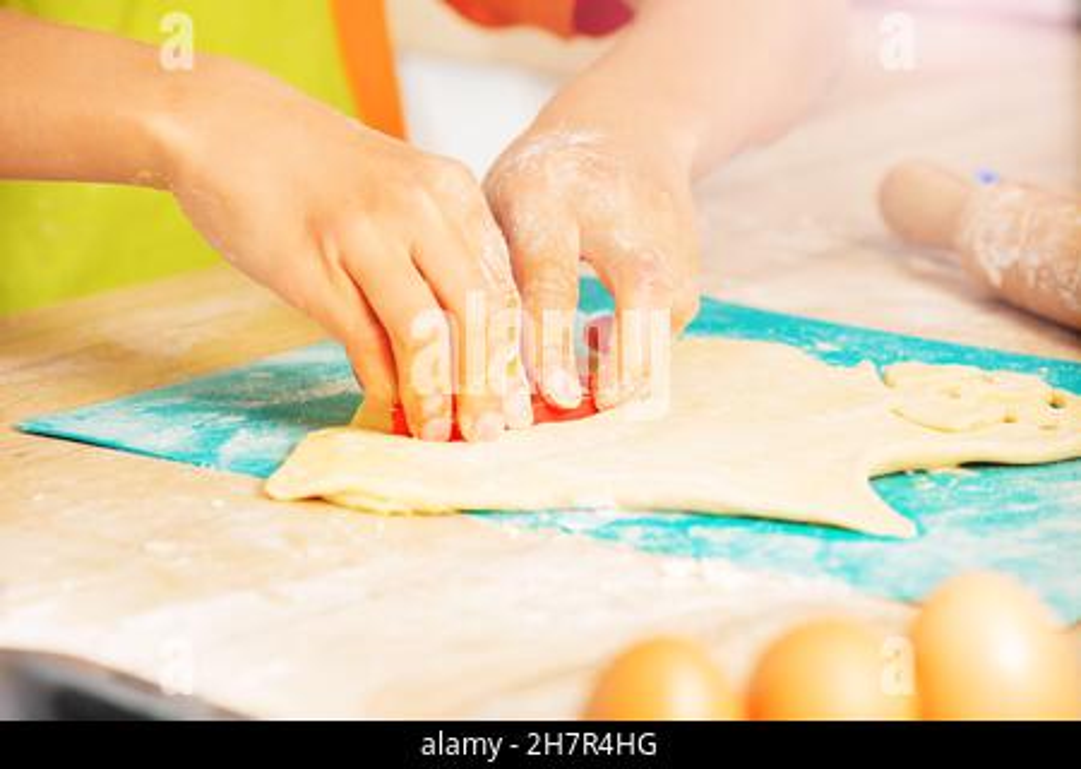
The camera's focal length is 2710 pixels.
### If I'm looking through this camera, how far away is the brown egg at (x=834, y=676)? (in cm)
Its depth is about 74.7 cm.

